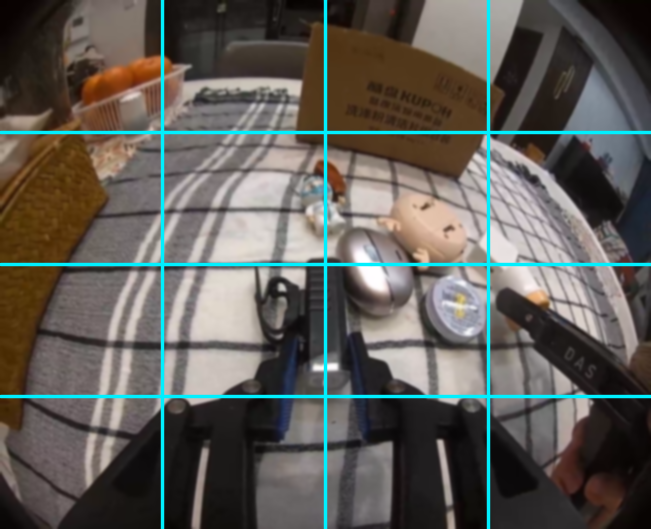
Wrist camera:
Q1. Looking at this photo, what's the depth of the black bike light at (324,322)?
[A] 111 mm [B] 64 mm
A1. A

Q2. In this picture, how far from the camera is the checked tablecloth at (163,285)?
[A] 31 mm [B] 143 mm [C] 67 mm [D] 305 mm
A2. B

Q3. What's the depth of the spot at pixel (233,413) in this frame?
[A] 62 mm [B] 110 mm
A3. A

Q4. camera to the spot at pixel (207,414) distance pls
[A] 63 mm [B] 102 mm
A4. A

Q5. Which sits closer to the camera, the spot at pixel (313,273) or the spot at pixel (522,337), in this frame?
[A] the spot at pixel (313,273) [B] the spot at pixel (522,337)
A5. A

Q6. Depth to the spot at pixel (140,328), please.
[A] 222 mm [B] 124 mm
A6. B

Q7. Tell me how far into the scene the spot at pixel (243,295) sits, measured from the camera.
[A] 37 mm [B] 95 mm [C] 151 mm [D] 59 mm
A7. C

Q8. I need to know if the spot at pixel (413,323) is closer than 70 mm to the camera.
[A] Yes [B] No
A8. B

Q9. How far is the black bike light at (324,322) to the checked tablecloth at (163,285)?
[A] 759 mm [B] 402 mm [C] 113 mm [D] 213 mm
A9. C

